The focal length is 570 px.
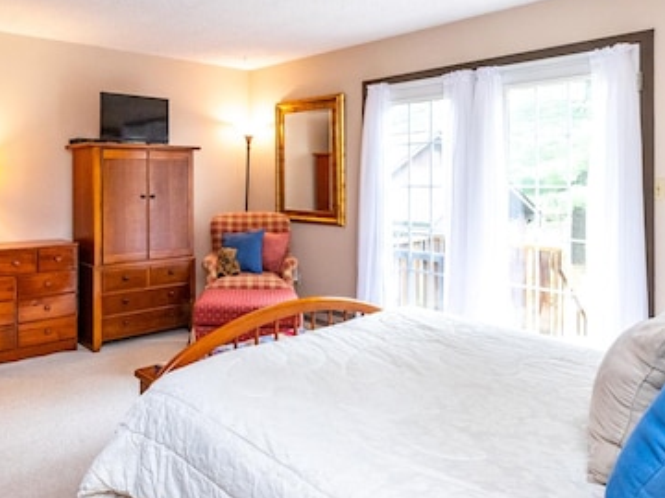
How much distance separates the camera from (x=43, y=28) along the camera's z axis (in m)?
3.89

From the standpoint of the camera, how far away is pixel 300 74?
5.15 metres

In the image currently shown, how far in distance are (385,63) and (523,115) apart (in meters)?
1.21

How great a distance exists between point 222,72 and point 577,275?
3.56 meters

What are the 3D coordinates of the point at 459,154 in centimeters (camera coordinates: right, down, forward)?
(86, -67, 409)

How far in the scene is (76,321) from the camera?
13.8ft

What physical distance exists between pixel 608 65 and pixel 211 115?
3.32m

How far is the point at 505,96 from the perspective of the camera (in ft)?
12.9

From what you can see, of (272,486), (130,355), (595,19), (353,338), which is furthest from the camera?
(130,355)

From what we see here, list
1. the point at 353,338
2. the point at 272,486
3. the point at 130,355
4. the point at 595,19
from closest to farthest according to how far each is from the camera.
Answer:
the point at 272,486 → the point at 353,338 → the point at 595,19 → the point at 130,355

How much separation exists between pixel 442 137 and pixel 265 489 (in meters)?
3.41

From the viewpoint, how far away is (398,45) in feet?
14.6

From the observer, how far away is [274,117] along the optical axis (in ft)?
17.6

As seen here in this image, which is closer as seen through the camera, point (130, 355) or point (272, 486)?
point (272, 486)

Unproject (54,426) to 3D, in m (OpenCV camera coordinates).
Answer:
(-1.48, 0.95, 2.90)

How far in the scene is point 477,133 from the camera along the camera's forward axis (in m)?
4.00

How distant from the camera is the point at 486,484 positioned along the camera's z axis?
4.31 feet

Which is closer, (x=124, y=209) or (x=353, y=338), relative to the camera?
(x=353, y=338)

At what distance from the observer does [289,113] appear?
5.25m

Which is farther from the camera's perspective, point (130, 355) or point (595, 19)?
point (130, 355)

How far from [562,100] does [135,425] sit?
320 centimetres

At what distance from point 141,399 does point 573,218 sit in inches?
115

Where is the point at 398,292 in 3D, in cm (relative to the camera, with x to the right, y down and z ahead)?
(49, 33, 466)
